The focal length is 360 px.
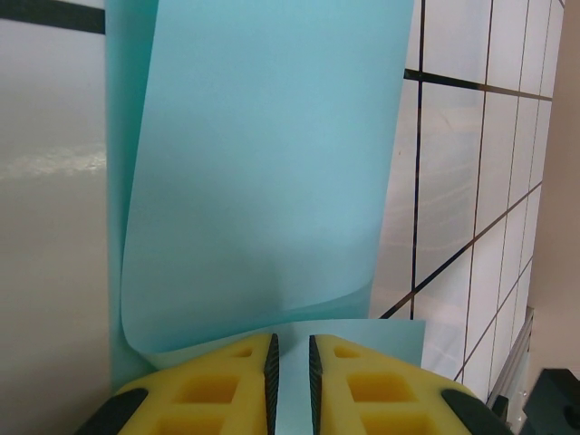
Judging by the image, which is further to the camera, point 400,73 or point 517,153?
point 517,153

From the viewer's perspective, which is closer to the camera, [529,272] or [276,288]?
[276,288]

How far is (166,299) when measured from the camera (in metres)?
0.07

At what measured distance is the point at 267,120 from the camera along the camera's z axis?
0.09 meters

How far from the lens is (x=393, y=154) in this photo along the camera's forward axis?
14.2 centimetres

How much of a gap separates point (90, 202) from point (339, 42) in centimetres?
8.4

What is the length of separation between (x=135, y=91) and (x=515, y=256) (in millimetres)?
418

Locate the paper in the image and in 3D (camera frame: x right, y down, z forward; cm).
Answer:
(264, 181), at (-0.6, -1.0, 9.2)

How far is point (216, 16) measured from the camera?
75 millimetres

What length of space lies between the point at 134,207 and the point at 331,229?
64mm

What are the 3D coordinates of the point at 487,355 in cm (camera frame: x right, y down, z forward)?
(18.7, 12.8, 33.4)

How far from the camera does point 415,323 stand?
13.6cm

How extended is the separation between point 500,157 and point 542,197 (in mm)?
310

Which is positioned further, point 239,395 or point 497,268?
point 497,268

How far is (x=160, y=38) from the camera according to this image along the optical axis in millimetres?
67

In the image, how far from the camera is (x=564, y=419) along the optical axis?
0.12 meters

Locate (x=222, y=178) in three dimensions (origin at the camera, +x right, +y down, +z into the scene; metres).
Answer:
(-0.015, -0.009, 0.082)

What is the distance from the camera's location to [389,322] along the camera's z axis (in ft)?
0.41
